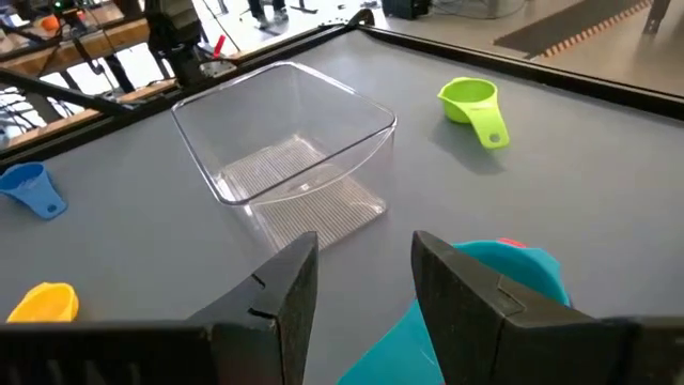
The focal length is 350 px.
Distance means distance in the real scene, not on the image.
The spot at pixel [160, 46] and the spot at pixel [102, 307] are 0.481 m apart.
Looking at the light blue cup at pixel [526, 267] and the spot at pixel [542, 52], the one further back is the spot at pixel [542, 52].
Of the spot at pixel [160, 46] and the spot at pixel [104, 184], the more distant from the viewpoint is the spot at pixel [160, 46].
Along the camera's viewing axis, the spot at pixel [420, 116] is 0.481 m out.
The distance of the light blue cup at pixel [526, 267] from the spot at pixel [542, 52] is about 2.867 m.
